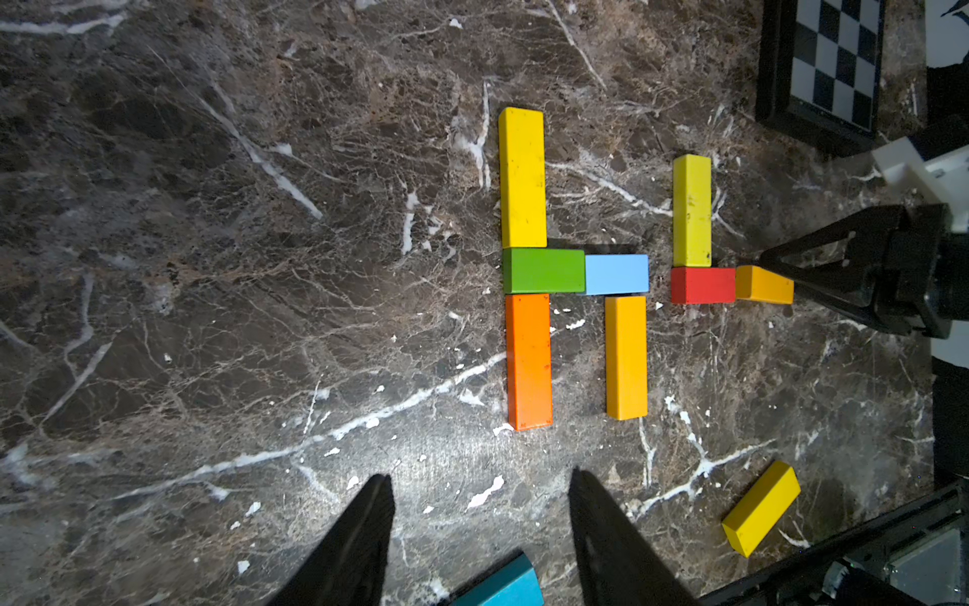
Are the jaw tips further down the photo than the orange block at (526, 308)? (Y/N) Y.
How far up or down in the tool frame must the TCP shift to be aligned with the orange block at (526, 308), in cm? The gripper's vertical error to the orange block at (526, 308), expressed in its own frame, is 2.8 cm down.
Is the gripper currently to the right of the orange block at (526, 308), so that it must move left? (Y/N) N
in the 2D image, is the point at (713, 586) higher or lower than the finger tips The point at (713, 586) is lower in the 2D image.
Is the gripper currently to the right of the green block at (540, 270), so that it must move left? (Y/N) N
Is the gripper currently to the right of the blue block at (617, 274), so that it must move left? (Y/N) N
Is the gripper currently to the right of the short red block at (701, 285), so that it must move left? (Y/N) N
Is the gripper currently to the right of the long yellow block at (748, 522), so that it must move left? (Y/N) N
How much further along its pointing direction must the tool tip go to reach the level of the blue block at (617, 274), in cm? 18.0 cm along the approach axis.
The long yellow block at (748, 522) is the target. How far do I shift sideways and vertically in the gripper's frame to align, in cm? It's 25.0 cm to the right and 22.8 cm down in the gripper's frame.
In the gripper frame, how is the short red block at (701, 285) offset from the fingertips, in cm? Using the gripper's own axes, the move from the fingertips to the short red block at (701, 285) is 19.4 cm to the right, 3.7 cm down and 20.2 cm forward.
